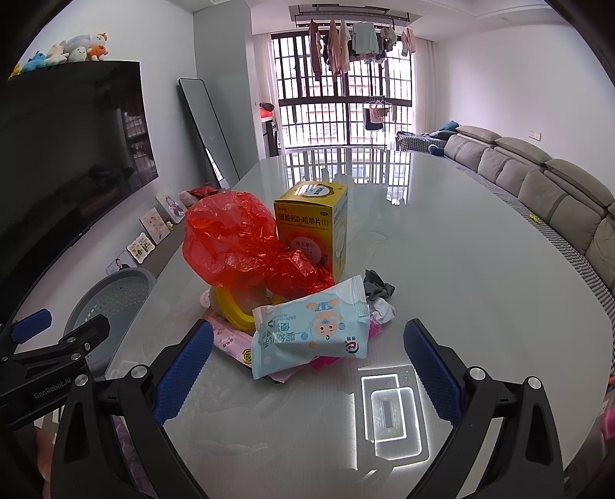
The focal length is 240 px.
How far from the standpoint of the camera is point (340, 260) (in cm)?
28.7

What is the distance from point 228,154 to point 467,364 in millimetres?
2364

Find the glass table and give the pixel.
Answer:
(461, 276)

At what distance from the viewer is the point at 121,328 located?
41.8 centimetres

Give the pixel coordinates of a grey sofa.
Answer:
(538, 192)

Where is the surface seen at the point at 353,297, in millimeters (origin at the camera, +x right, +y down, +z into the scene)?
(37, 29, 190)

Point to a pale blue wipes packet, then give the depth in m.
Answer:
[311,334], 0.174 m

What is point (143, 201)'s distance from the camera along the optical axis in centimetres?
114.4

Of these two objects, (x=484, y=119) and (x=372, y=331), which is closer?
(x=372, y=331)

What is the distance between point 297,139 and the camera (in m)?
3.58

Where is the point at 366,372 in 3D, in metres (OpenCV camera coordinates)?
(0.055, 0.103, 0.198)

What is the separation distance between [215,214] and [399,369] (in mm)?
220

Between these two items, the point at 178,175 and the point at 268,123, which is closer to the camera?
the point at 178,175

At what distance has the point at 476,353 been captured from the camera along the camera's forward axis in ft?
0.63

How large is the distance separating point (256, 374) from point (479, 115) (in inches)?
136.11

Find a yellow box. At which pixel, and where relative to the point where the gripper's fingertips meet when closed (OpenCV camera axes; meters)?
(311,226), offset (0.002, -0.071, 0.102)

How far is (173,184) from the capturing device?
147.3cm

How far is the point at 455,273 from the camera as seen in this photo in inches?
11.70

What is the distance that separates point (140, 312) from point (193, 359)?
27.5 centimetres

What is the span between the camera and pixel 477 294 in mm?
258

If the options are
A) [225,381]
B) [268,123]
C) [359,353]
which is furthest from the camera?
[268,123]

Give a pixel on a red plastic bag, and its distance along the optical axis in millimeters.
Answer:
(231,240), 199 millimeters
